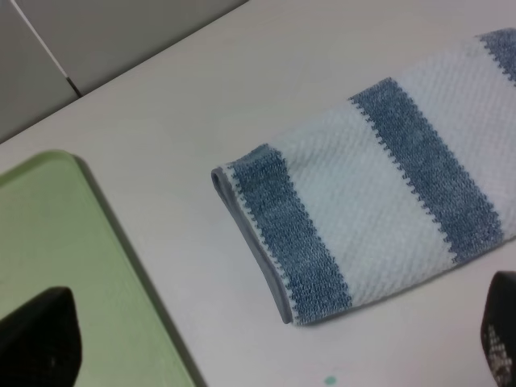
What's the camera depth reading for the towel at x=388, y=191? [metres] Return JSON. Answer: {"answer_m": 0.430}
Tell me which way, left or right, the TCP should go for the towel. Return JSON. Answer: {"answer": "right"}
